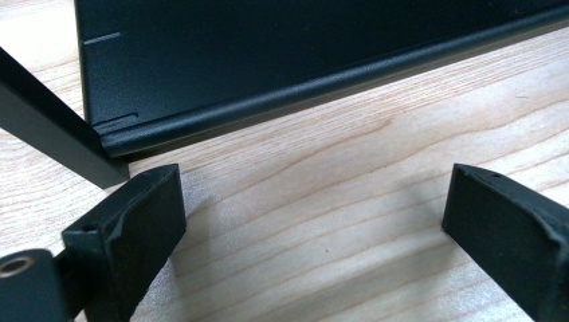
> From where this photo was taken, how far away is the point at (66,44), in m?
0.142 m
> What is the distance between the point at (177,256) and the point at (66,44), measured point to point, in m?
0.123 m
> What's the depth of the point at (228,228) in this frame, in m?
0.107 m
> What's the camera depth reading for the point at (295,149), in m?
0.120 m
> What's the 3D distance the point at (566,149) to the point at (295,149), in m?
0.111 m
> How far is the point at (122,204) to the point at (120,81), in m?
0.082 m
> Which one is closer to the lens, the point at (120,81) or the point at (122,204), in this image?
the point at (122,204)
